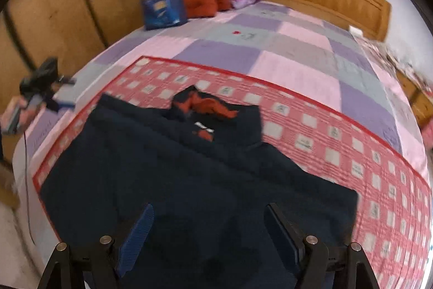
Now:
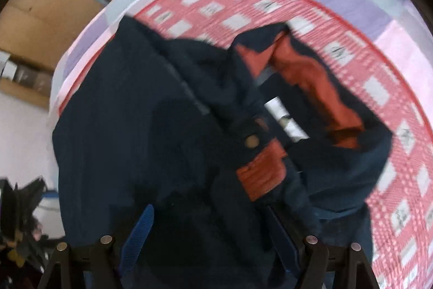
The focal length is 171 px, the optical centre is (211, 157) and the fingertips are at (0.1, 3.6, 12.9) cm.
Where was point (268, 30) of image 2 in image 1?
[185, 91]
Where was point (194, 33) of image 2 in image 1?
[143, 105]
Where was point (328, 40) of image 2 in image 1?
[219, 87]
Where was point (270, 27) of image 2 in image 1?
[186, 89]
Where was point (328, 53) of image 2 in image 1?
[220, 93]
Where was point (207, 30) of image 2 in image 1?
[150, 102]
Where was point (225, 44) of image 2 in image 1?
[163, 107]
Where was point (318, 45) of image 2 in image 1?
[214, 92]
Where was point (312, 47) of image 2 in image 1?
[210, 94]
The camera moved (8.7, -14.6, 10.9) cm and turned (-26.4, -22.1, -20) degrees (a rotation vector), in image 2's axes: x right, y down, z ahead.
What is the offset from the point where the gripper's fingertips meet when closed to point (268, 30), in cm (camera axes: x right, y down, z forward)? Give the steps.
Same point in image 1: (185, 91)
Lens distortion: too large to triangulate
Depth by eye ~ 14.2 cm
Right of the camera ~ 6.2 cm
Down from the camera ~ -14.0 cm
Offset = (right, down, depth) - fingertips = (6.2, -14.0, 14.2) - (0.1, 3.6, 12.9) = (6.1, -17.6, 1.3) cm
Would closing now pinch that exact spot? no
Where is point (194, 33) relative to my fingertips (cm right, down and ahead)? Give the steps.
Same point in image 1: (143, 105)
Lens distortion: noticeable, but triangulation still works here
With the camera's turn undone = (143, 105) rotated by (26.4, 22.1, 20) degrees = (245, -12)
Shift in x = 245 - 194 = 51 px
Pixels from centre = 245 - 211 = 34 px
Depth = (focal length * move right - pixels from centre * move ahead) / shift = (171 * 8.7 - 34 * 10.9) / 51 = (1487.7 - 370.6) / 51 = 1117.1 / 51 = 21.9 cm
Right of the camera ~ -2.9 cm
Down from the camera ~ -19.8 cm
Offset = (right, down, depth) - fingertips = (-2.9, -19.8, 21.9) - (0.1, 3.6, 12.9) = (-3.0, -23.4, 9.0) cm
Would closing now pinch that exact spot? no
